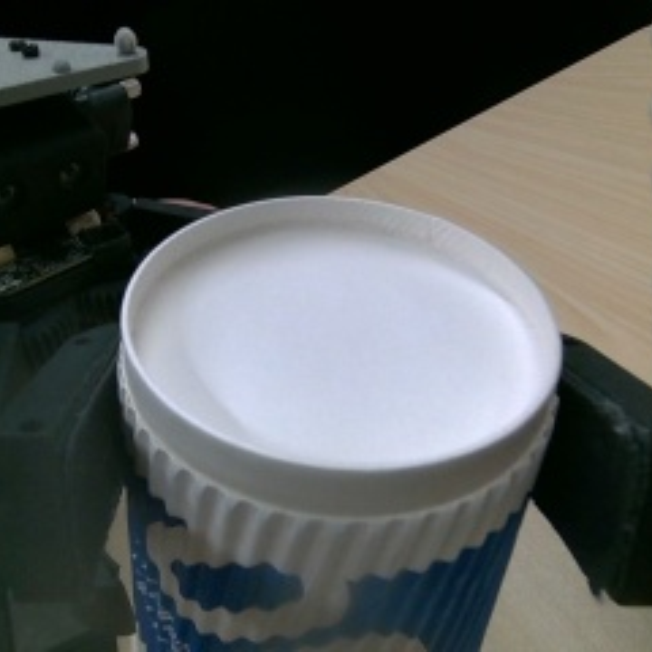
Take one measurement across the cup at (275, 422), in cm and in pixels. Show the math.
True size ≈ 4.9 cm
Edges: (126, 422), (550, 422)
Apparent size = 550 - 126 = 424 px
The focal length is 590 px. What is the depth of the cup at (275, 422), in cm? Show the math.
Distance from the camera = focal length * true size / apparent size = 590 * 4.9 / 424 = 6.8 cm
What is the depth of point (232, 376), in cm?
6.8
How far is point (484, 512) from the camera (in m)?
0.064
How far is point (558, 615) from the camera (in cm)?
19.2
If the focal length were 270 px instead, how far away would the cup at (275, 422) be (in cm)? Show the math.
Distance from the camera = focal length * true size / apparent size = 270 * 4.9 / 424 = 3.1 cm
